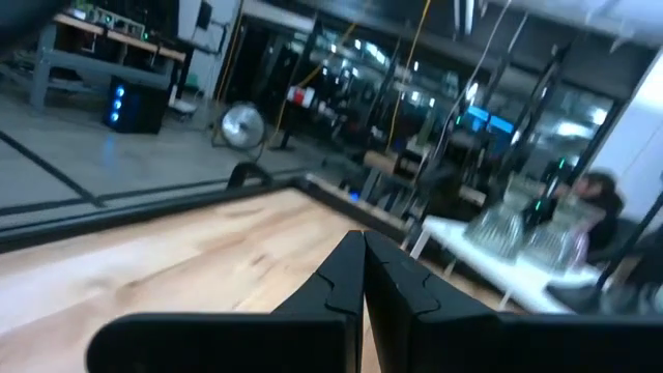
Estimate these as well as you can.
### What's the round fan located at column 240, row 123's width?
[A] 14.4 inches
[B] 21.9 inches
B

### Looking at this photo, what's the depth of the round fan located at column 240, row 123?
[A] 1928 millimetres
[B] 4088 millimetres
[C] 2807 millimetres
B

